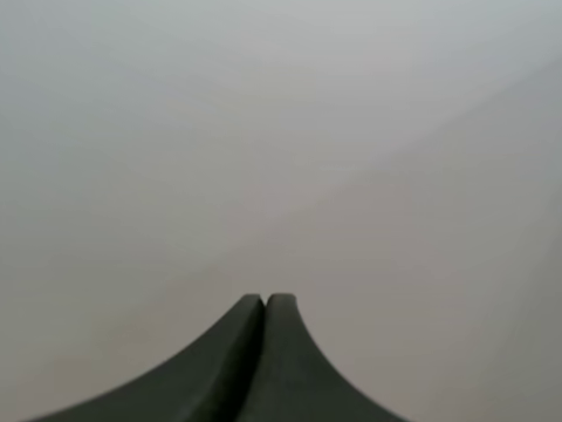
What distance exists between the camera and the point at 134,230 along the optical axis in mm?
507

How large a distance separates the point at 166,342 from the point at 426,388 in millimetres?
305

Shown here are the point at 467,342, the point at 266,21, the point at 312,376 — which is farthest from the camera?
the point at 467,342

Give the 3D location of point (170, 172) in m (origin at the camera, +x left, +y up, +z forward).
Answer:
(0.117, 0.041, 0.495)

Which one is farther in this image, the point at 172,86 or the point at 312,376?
the point at 172,86

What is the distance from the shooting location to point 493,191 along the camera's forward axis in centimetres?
49.0

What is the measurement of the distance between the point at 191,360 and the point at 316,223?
0.424 m

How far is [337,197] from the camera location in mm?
494

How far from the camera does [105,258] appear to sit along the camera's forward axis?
51.3cm

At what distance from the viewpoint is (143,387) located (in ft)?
0.224

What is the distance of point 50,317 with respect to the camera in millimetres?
524

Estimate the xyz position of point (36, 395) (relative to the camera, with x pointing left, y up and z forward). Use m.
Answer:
(0.272, -0.206, 0.540)

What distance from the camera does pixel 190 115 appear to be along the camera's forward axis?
48.4cm

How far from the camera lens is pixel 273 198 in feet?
1.628

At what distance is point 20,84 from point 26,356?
295mm

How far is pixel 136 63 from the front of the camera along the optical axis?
0.477m

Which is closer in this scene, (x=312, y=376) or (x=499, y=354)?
(x=312, y=376)

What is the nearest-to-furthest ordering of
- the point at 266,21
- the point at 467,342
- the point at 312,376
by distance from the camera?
the point at 312,376 → the point at 266,21 → the point at 467,342

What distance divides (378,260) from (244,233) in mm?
152

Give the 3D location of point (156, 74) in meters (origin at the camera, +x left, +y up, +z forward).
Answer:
(0.129, 0.143, 0.478)

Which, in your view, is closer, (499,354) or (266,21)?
(266,21)

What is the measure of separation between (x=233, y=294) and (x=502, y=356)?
0.325 m

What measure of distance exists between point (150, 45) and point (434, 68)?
0.300 metres
